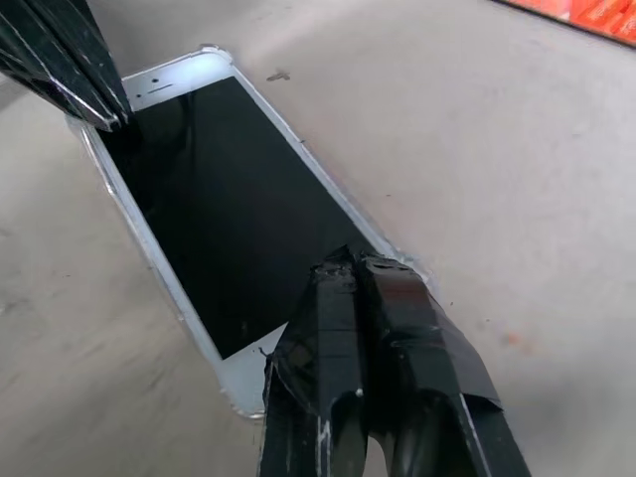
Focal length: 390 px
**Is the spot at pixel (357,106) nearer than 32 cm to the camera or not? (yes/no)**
yes

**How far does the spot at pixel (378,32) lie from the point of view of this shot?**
around 15.5 cm

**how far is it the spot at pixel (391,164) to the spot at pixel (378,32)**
around 6.5 cm

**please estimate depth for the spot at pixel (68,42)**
around 10.3 cm

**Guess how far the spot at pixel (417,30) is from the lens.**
around 15.5 cm

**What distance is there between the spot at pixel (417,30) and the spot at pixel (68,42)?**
around 12.3 cm

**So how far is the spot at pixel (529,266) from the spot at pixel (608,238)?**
around 2.5 cm

